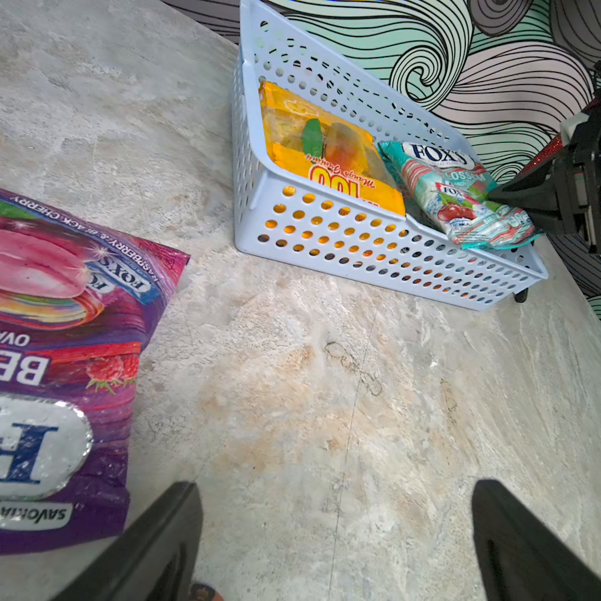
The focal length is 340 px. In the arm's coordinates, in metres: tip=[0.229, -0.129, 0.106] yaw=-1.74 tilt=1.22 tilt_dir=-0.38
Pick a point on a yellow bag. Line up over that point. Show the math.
Yellow bag: pixel (316, 144)
Where the gripper would land: (228, 541)
Offset right in the picture ≈ 0.002 m
Offset up in the picture ≈ 0.260 m
Picture right, in the arm's axes = (cos(yaw), sin(yaw)) = (cos(-1.74), sin(-1.74)) = (-0.168, -0.986)
Picture up, in the arm's axes = (-sin(yaw), cos(yaw)) = (0.986, -0.168)
Move = offset right * picture right + offset up * picture up = 0.002 * (-0.168, -0.986) + 0.260 * (0.986, -0.168) = (0.256, -0.046) m
Target = tip + move = (0.229, -0.129) + (0.256, -0.046) = (0.485, -0.175) m
Length of the move = sqrt(0.256^2 + (-0.046)^2) = 0.260 m
Lined up already (within 0.02 m)? 0.260 >= 0.02, so no
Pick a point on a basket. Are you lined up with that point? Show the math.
Basket: pixel (303, 224)
Where the gripper would land: (228, 541)
Offset right in the picture ≈ 0.004 m
Offset up in the picture ≈ 0.182 m
Picture right, in the arm's axes = (cos(yaw), sin(yaw)) = (cos(-1.74), sin(-1.74)) = (-0.168, -0.986)
Picture up, in the arm's axes = (-sin(yaw), cos(yaw)) = (0.986, -0.168)
Move = offset right * picture right + offset up * picture up = 0.004 * (-0.168, -0.986) + 0.182 * (0.986, -0.168) = (0.179, -0.035) m
Target = tip + move = (0.229, -0.129) + (0.179, -0.035) = (0.408, -0.164) m
Length of the move = sqrt(0.179^2 + (-0.035)^2) = 0.182 m
Lined up (within 0.02 m)? 0.182 >= 0.02, so no
